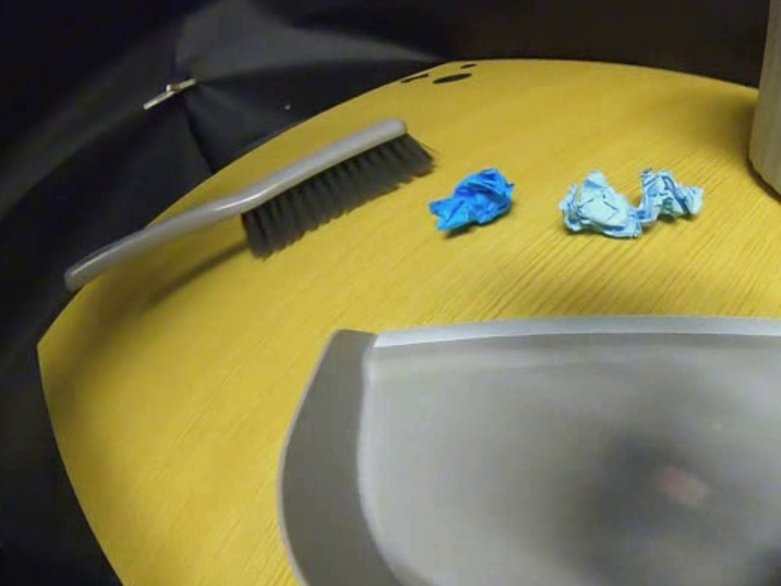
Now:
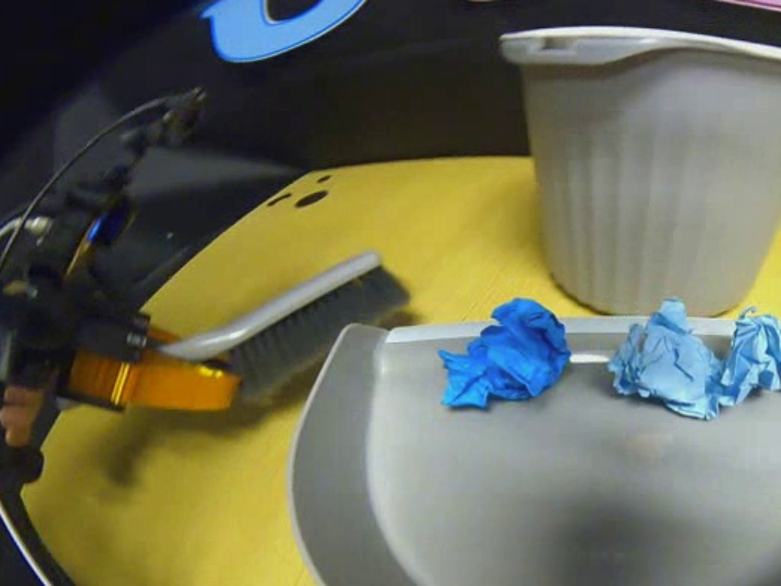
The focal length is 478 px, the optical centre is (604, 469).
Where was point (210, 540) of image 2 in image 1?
[230, 365]
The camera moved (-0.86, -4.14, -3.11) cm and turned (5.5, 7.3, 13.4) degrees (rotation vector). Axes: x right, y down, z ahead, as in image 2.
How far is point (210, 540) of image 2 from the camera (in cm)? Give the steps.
Match in image 1: (230, 365)
Lens distortion: too large to triangulate
Depth by eye ≈ 20.2 cm
